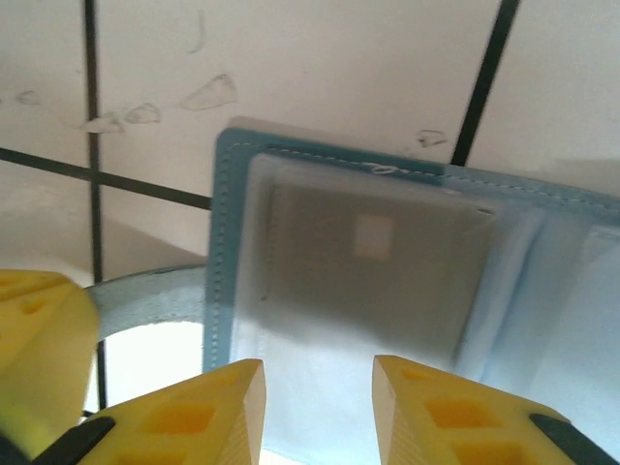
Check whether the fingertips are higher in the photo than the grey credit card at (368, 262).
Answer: No.
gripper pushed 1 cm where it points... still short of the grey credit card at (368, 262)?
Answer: Yes.
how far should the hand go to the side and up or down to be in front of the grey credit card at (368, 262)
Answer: 1.4 cm to the right, 2.1 cm up.
